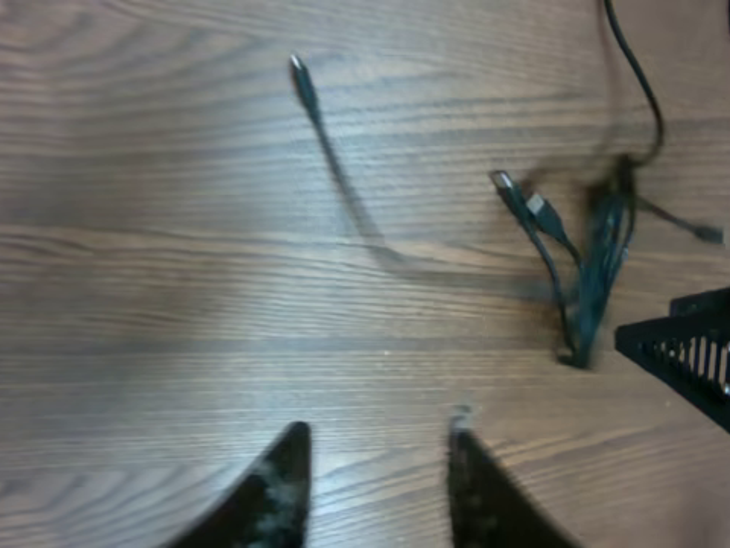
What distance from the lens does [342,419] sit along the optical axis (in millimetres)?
367

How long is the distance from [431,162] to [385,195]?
0.04 m

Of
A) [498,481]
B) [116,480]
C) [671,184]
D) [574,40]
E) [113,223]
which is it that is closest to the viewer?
[498,481]

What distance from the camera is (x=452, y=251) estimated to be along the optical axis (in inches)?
14.29

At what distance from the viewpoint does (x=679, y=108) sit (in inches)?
15.38

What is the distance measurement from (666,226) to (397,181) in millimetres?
246

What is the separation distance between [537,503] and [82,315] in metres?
0.39

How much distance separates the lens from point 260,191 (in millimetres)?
321

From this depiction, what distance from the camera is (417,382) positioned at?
377 millimetres

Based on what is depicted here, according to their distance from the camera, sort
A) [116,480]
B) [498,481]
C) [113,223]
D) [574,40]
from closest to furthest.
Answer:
[498,481] → [113,223] → [116,480] → [574,40]

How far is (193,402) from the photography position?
1.104 ft

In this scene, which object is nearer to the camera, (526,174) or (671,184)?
(526,174)

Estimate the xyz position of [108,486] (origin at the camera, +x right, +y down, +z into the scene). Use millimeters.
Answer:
(-170, 141, 333)

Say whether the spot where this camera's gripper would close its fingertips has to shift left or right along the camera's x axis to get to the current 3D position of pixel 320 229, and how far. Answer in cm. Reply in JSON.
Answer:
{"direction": "left", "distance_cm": 3.3}

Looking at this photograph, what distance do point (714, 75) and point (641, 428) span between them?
314mm

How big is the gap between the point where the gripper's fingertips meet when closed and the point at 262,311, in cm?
25.2

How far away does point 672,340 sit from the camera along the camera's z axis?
0.27 meters

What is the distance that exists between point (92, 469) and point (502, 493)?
1.126 feet

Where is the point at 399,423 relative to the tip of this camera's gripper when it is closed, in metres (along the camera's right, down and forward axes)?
(0.023, 0.081, 0.285)

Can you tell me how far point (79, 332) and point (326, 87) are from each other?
21.7cm

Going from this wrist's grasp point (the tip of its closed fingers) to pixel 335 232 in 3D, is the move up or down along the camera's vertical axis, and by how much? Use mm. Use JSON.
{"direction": "up", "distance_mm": 62}

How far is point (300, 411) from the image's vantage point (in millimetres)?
357

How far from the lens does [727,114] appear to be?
40.4cm

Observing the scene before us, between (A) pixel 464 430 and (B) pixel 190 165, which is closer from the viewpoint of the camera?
(B) pixel 190 165

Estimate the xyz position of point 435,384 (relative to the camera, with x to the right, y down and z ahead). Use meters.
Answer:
(0.055, 0.085, 0.381)

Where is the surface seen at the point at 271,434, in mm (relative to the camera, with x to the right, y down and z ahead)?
(-66, 114, 355)

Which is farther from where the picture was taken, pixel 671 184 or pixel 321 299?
pixel 671 184
